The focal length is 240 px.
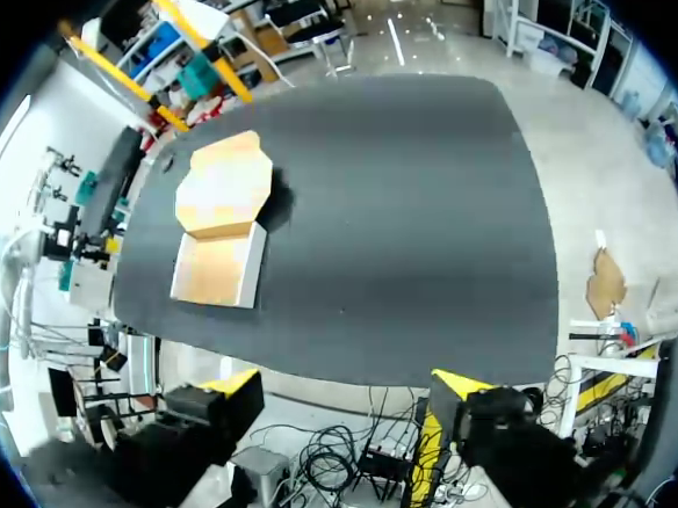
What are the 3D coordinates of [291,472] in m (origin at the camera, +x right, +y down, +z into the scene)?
(-0.232, 1.018, 0.782)

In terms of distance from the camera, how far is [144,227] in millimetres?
598

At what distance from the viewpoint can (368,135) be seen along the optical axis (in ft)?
1.45

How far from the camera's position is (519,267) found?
29.5cm

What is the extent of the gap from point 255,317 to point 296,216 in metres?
0.19

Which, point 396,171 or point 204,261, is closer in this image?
point 396,171

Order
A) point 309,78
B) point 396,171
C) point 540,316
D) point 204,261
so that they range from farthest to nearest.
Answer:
point 309,78, point 204,261, point 396,171, point 540,316

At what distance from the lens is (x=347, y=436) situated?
0.82 meters

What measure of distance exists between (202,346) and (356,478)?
0.93 metres

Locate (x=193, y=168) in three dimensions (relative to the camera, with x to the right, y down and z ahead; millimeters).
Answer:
(-317, -196, 442)

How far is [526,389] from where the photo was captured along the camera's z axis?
0.75 metres

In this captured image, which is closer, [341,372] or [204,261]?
[341,372]

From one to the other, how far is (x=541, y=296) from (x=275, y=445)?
4.034 ft

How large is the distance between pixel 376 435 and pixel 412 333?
80.7 centimetres

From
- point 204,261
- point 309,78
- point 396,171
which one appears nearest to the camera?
point 396,171

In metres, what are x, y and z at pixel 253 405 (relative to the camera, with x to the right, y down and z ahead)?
(-0.040, 0.068, 0.091)

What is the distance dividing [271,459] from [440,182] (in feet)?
4.10

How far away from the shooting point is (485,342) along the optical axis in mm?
279

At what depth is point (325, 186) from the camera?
1.400 feet

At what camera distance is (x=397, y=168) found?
0.40m

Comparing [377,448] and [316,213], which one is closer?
[316,213]

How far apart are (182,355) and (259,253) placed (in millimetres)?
1470

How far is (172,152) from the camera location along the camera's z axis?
0.70 meters
